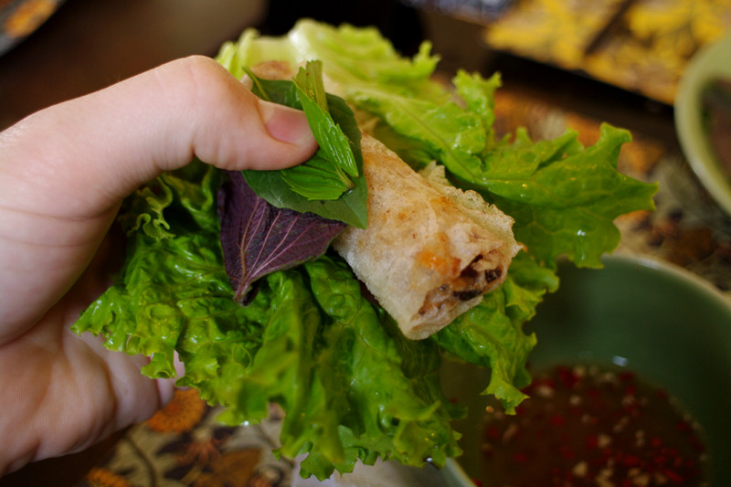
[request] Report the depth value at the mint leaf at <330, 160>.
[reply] 0.148 metres.
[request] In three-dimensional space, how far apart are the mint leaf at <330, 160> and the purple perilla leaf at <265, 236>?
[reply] 0.024 metres.
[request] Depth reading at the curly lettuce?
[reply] 0.156 metres.
